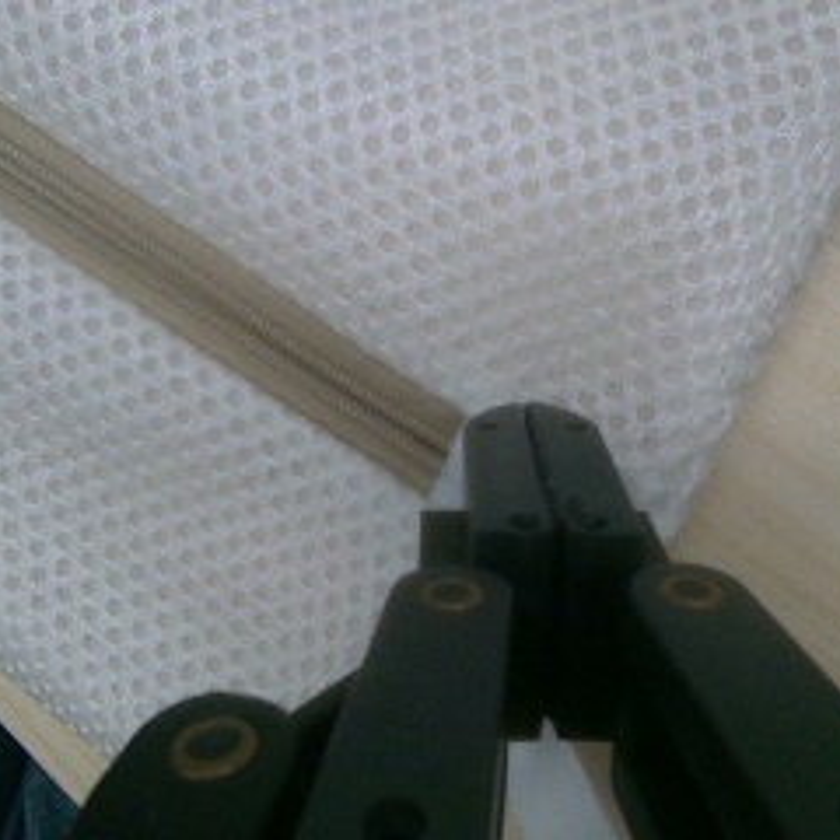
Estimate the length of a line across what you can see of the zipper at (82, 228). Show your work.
Actual size ≈ 1.4 cm
Edge pixels: (66, 253), (113, 184)
Size in the image = √((113 - 66)² + (253 - 184)²) = 83 px
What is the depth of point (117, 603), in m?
0.12
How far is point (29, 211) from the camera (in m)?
0.13
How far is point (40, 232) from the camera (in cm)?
12.8
